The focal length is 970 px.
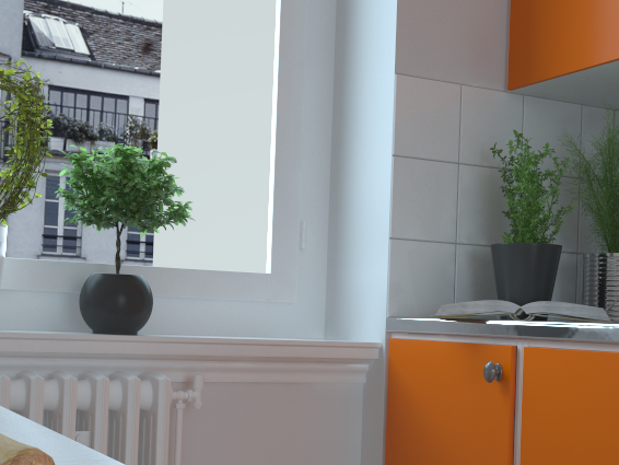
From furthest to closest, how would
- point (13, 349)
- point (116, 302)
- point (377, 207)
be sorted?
point (377, 207)
point (116, 302)
point (13, 349)

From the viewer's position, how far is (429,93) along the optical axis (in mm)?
2286

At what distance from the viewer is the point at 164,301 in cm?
222

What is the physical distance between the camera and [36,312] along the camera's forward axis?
2.06 m

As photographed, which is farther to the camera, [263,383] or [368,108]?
[368,108]

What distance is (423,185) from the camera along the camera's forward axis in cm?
227

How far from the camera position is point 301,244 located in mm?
2389

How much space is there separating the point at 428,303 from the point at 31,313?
2.94 ft

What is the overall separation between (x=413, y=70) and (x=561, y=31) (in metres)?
0.33

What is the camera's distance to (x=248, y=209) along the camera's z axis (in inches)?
91.5

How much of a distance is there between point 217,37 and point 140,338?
79 centimetres

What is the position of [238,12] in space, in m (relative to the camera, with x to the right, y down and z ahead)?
(-0.17, -0.52, 2.34)

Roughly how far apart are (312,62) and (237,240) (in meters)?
0.49

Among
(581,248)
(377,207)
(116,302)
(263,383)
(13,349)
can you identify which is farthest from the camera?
(581,248)

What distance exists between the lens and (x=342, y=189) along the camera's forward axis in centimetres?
240

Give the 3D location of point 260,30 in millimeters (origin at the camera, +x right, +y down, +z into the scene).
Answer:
(-119, -486, 2370)

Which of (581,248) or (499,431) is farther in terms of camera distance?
(581,248)

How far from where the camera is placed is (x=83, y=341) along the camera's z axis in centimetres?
187

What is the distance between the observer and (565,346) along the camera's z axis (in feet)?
5.71

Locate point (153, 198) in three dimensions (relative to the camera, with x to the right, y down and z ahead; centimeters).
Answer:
(-33, -7, 207)

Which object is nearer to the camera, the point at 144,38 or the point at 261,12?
the point at 144,38

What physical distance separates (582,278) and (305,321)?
27.6 inches

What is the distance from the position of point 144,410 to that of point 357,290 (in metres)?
0.63
